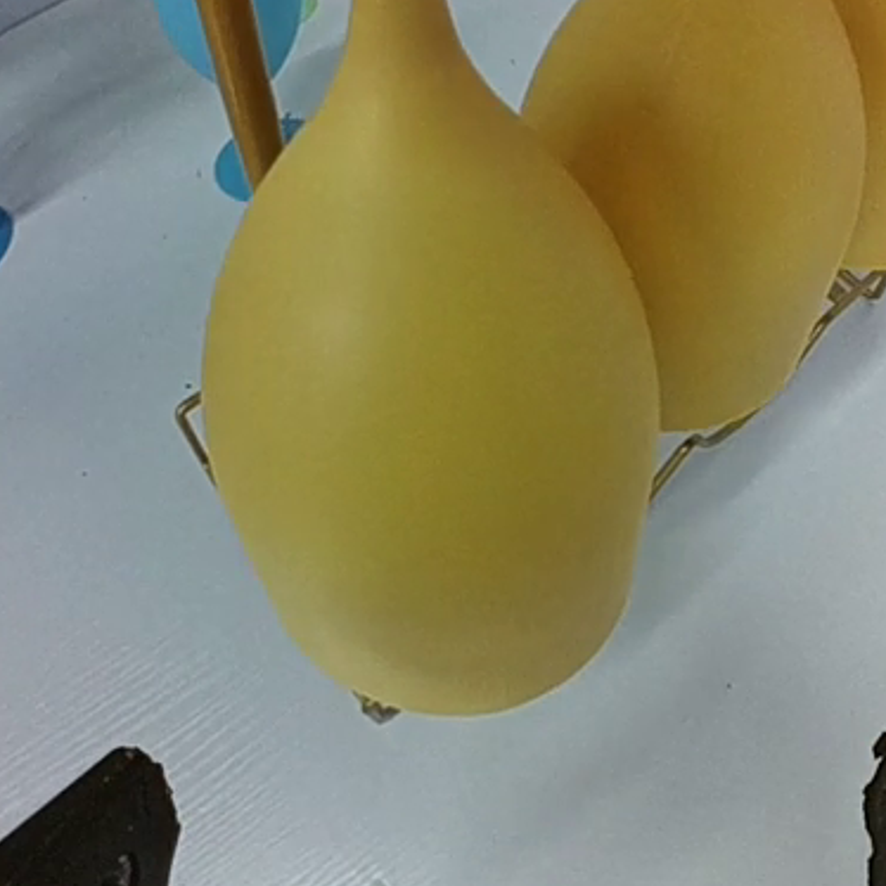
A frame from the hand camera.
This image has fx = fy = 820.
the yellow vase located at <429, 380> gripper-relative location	left by 0.4 in, up by 1.9 in, forward by 1.0 in
